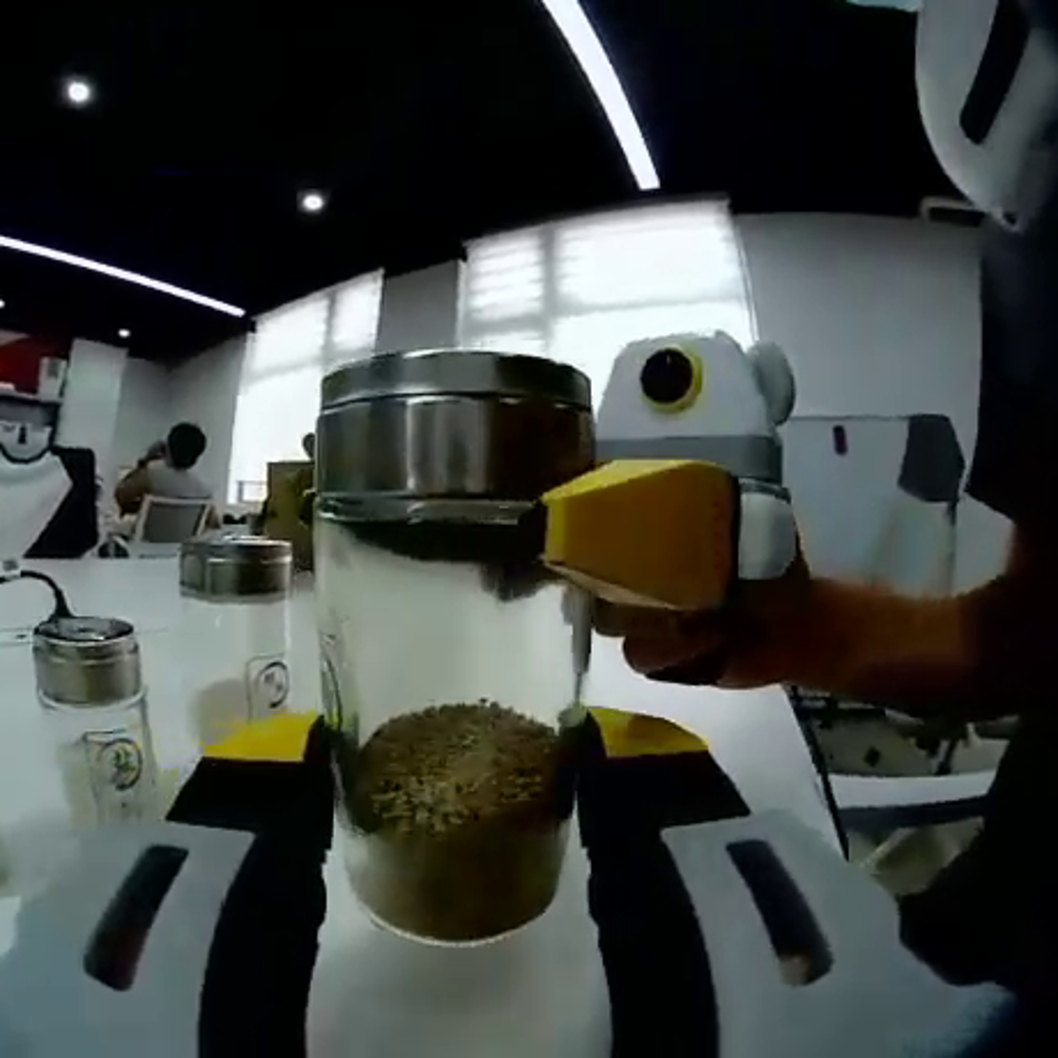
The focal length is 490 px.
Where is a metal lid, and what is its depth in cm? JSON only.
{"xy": [221, 564], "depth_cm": 18.7}
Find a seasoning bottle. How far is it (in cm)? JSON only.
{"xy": [88, 668], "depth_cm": 12.1}
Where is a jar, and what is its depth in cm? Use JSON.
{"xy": [451, 638], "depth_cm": 8.1}
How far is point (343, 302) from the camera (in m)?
3.364
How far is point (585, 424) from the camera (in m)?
0.087
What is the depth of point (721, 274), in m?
1.999
